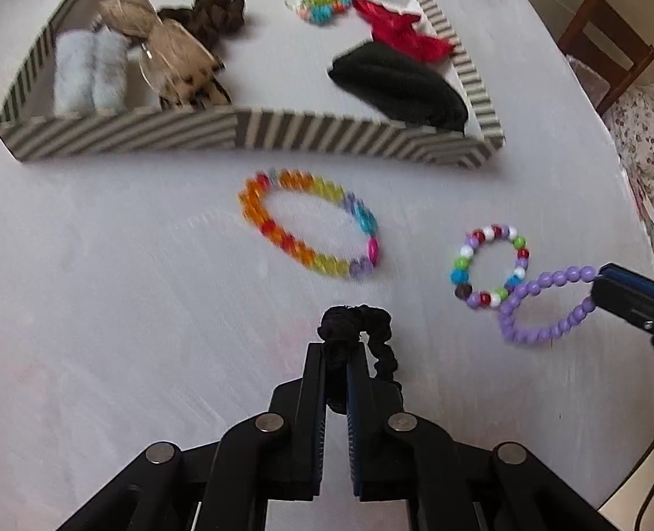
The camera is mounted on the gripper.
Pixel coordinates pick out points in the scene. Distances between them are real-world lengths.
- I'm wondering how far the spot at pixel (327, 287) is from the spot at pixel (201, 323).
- Straight line: 6.8 centimeters.
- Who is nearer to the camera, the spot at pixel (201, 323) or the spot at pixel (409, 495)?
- The spot at pixel (409, 495) is in front.
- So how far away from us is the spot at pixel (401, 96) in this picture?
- Roughly 21.8 centimeters.
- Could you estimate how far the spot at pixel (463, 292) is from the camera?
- It's 20.6 centimeters away.
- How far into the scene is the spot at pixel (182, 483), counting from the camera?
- Depth: 6.2 centimeters.
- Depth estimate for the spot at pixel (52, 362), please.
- Somewhere near 13.1 centimeters.
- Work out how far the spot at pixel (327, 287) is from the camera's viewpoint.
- 18.7 centimeters, roughly.
